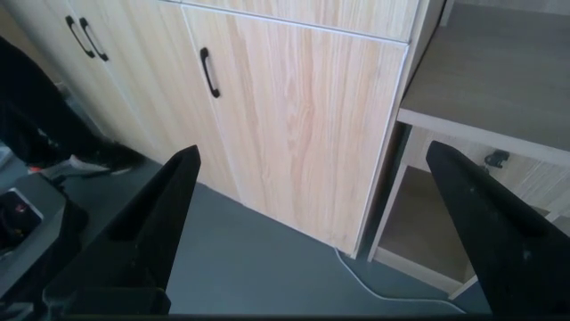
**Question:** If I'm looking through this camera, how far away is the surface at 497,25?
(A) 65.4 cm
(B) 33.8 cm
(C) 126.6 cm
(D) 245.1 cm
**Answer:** (A)

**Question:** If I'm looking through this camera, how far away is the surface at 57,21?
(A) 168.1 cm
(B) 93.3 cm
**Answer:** (B)

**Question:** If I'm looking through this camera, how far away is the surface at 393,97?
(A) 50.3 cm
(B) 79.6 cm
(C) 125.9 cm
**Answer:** (A)

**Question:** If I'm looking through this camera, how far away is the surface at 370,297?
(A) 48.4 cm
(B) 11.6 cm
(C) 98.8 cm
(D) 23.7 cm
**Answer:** (C)

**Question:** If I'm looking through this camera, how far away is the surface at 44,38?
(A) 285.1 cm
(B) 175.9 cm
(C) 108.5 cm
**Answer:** (C)

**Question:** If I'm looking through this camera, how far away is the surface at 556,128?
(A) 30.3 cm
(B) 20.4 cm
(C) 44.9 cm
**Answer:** (C)

